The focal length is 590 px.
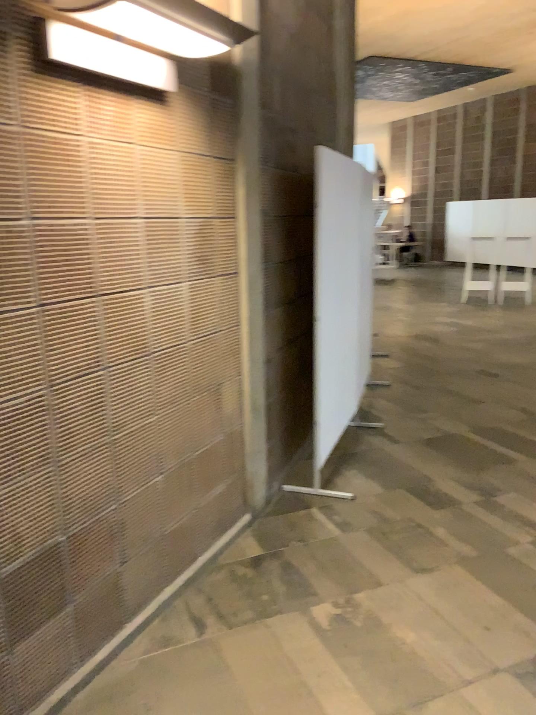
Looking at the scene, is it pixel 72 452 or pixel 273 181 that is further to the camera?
pixel 273 181

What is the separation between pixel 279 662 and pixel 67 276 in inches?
60.9

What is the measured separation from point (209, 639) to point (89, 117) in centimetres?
192

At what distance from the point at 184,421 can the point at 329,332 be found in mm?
1375

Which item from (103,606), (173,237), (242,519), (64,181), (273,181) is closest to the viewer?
(64,181)

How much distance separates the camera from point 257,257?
3.09 meters

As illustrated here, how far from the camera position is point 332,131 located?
15.0 feet

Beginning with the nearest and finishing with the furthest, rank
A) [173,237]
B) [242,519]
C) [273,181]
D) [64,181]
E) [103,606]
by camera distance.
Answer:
[64,181] < [103,606] < [173,237] < [242,519] < [273,181]

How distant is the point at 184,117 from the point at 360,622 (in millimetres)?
2133

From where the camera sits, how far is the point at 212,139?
2609mm

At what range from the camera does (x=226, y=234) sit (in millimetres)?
2775

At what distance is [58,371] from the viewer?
1891 mm

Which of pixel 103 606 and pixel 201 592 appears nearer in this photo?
pixel 103 606

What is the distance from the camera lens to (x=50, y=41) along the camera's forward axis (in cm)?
171

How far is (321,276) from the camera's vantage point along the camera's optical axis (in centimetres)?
351

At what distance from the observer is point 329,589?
2557 mm

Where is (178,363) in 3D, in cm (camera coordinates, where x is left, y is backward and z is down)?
(37, -251, 6)

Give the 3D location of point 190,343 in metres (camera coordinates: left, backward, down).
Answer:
(0.33, -2.57, -0.03)

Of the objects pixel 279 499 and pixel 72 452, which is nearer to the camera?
pixel 72 452

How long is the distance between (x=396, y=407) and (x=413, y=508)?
1719 mm

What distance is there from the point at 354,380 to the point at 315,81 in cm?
221

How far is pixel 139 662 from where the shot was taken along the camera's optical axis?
2.15 m

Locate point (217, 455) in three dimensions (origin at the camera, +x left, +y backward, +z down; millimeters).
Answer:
(238, -2873, 511)
